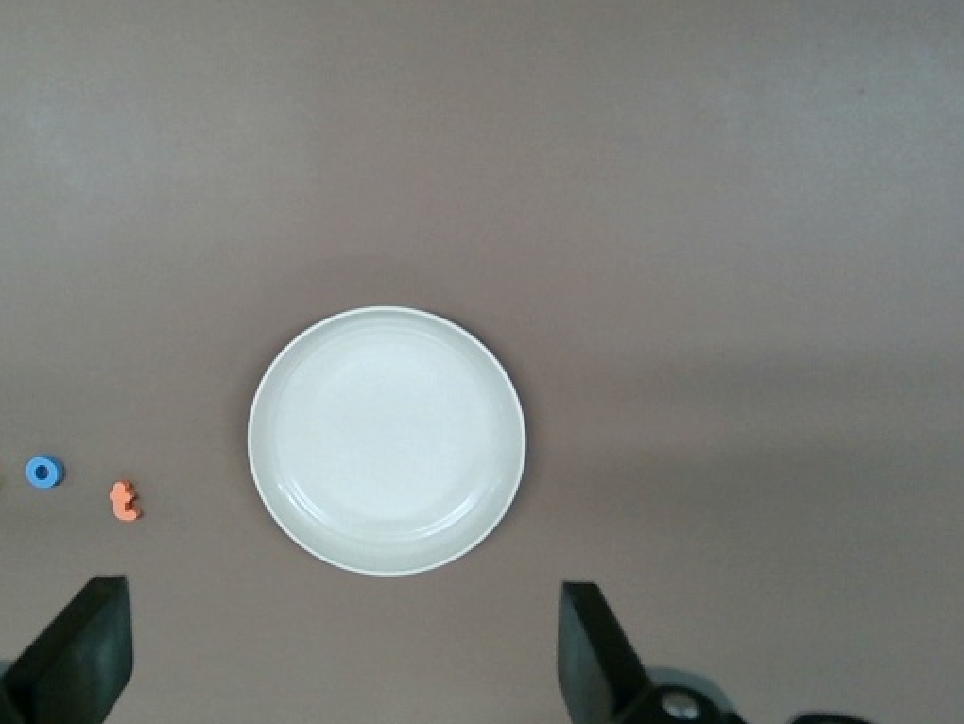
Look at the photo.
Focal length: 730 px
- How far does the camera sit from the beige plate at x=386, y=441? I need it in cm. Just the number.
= 54.1
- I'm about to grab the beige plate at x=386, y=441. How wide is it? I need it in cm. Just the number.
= 19.9
